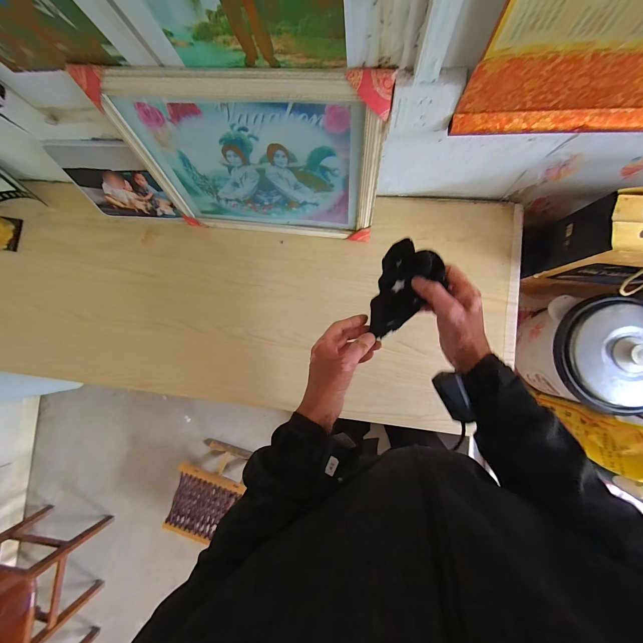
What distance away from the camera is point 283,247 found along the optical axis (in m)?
0.72

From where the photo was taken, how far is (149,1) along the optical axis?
1.051 ft

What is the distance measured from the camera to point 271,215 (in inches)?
26.24

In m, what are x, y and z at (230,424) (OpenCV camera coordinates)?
(-0.492, 0.554, 1.506)

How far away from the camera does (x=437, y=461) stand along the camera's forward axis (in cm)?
28.7

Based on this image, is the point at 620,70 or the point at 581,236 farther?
the point at 581,236

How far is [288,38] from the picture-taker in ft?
1.13

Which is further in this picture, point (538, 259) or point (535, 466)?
point (538, 259)

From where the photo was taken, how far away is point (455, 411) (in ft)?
1.21

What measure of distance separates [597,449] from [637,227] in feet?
1.63

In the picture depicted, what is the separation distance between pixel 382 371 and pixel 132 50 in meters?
0.71

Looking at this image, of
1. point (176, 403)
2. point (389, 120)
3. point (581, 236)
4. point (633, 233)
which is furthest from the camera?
point (176, 403)

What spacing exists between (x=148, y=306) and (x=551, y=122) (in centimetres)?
90.9

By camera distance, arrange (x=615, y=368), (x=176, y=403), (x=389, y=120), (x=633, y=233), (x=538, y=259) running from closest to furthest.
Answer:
(x=389, y=120)
(x=633, y=233)
(x=615, y=368)
(x=538, y=259)
(x=176, y=403)

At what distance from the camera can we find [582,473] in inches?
11.73

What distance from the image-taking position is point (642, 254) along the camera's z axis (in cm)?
46.7

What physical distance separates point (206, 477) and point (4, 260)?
1.03 metres

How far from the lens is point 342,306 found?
0.70 m

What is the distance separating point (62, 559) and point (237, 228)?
1767 mm

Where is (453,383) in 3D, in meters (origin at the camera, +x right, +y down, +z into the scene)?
(0.174, 0.082, 0.367)

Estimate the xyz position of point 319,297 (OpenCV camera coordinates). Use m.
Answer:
(-0.004, -0.062, 0.713)

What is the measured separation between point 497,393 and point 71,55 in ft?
2.40
